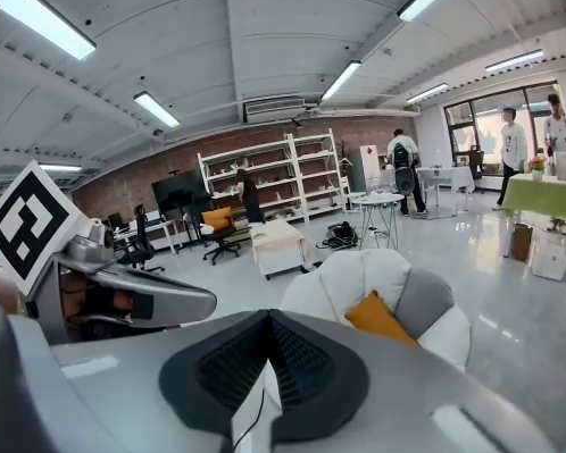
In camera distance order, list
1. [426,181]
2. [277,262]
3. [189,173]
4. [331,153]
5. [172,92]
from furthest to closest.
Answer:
[331,153] → [189,173] → [426,181] → [172,92] → [277,262]

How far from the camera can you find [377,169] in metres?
4.07

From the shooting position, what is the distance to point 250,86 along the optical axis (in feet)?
8.64

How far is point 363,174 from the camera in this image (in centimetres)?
400.1

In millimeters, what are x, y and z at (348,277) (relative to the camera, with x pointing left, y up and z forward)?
(-319, -248, 795)

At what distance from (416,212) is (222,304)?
11.744ft

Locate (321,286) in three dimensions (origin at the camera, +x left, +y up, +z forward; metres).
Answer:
(-0.191, -0.300, 0.824)

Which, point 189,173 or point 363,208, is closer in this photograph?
point 189,173

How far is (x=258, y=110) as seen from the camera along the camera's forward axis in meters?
3.18

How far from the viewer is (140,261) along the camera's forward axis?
2099 millimetres

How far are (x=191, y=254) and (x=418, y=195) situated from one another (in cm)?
452.6

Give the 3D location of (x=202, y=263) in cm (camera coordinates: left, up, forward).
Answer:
(129.7, -61.1, 259.0)

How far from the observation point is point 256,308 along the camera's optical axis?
4.628 ft

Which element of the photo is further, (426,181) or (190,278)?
(426,181)

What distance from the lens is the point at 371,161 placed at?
3986 millimetres

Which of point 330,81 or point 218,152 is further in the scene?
point 218,152

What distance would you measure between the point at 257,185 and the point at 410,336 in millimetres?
3722

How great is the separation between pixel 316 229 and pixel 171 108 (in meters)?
3.61

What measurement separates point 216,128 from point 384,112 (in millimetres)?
4697

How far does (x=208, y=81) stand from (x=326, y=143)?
2981 millimetres

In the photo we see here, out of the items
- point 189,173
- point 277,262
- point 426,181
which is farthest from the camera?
point 189,173

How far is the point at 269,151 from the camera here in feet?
13.08

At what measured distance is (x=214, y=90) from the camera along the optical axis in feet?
7.91
